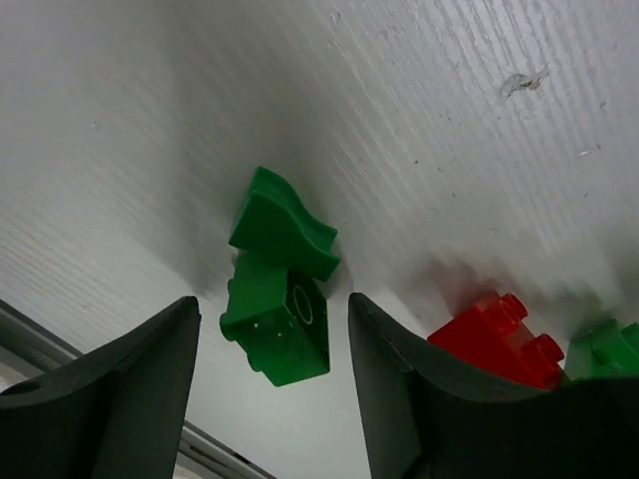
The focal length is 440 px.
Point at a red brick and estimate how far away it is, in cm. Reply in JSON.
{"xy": [490, 335], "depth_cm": 12.6}
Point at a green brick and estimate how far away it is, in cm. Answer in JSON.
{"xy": [281, 333], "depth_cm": 12.4}
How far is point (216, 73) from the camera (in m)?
0.112
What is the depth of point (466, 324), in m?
0.129
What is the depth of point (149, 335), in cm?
10.5
